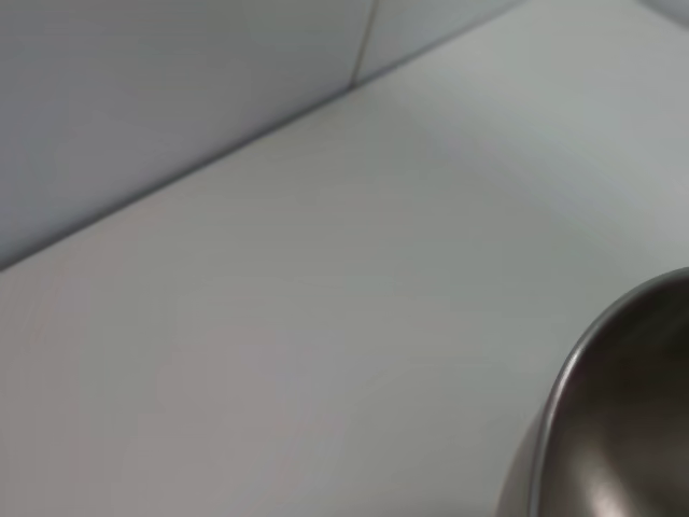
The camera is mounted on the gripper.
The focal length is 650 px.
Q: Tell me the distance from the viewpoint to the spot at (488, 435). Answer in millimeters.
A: 320mm
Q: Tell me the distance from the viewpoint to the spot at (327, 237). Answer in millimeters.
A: 380mm
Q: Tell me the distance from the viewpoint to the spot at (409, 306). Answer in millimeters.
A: 360mm
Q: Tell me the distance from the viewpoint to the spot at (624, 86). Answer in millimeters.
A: 538mm
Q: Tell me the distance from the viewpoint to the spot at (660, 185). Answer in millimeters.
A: 464mm
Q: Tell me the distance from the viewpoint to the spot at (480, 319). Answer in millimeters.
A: 363mm
